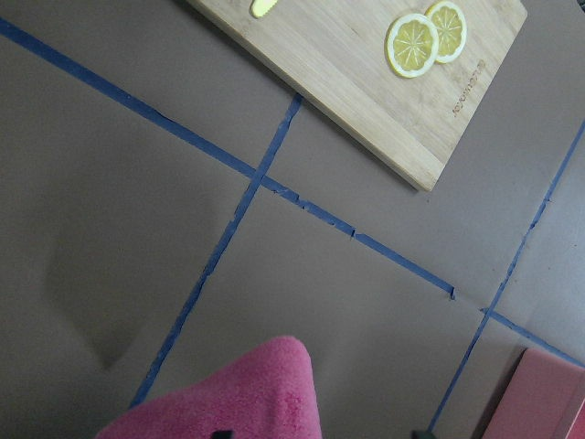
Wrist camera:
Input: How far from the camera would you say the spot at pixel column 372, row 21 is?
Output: 39.6 centimeters
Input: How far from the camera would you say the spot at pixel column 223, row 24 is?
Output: 34.1 centimeters
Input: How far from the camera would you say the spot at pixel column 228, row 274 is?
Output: 40.1 centimeters
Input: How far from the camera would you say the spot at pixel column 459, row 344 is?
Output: 57.0 centimeters
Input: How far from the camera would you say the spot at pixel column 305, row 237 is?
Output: 43.0 centimeters
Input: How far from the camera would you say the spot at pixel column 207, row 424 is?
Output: 23.0 centimeters
